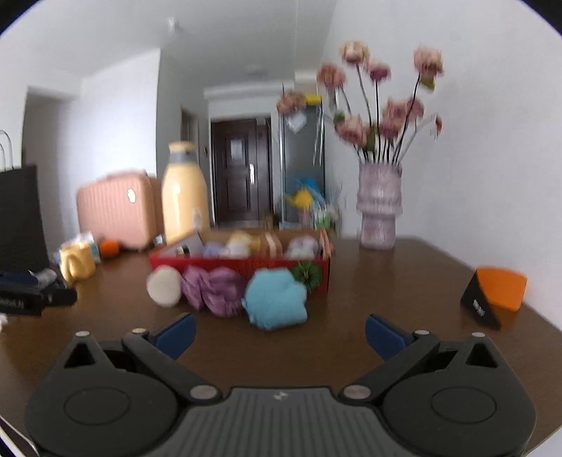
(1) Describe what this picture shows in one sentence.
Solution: A two-fingered gripper with blue tips faces a dark tabletop holding an open red box of assorted items, some soft-looking objects in front of it, and a tall vase of pink flowers.
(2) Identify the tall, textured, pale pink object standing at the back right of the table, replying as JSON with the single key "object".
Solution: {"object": "flower vase"}
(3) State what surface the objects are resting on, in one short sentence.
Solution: They are resting on a dark brown tabletop.
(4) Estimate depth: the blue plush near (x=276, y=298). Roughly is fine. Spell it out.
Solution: one foot
